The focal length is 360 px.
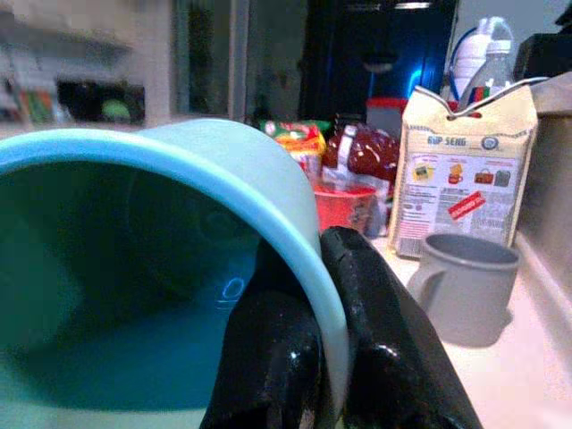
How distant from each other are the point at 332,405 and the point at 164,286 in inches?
3.77

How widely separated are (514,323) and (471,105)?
11.29 inches

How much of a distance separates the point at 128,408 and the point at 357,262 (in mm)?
77

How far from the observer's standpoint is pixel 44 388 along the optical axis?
0.299 feet

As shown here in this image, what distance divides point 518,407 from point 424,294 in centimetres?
10.0

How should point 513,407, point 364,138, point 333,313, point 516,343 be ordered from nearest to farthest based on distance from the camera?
1. point 333,313
2. point 513,407
3. point 516,343
4. point 364,138

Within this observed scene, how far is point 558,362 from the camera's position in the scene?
0.294 metres

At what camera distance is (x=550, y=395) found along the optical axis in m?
0.257

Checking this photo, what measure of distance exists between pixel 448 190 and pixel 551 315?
0.175 meters

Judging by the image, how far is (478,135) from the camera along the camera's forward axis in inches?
17.10

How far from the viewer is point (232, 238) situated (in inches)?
5.56

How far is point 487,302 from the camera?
0.964 feet

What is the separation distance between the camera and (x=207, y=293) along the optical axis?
14.0 cm

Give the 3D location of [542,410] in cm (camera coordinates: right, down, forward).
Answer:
(17.2, 13.6, 24.4)

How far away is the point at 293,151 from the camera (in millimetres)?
621

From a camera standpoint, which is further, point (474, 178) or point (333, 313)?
point (474, 178)

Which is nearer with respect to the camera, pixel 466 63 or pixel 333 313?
pixel 333 313

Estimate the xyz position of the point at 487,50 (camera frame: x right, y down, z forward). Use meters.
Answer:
(0.279, -0.222, 0.501)

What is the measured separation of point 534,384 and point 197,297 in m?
0.269

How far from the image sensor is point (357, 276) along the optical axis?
64mm

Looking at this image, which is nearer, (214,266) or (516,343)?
(214,266)

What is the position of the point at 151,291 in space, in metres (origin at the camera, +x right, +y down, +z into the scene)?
(-0.050, 0.031, 0.134)

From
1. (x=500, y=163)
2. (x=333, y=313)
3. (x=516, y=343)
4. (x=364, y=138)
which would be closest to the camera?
(x=333, y=313)
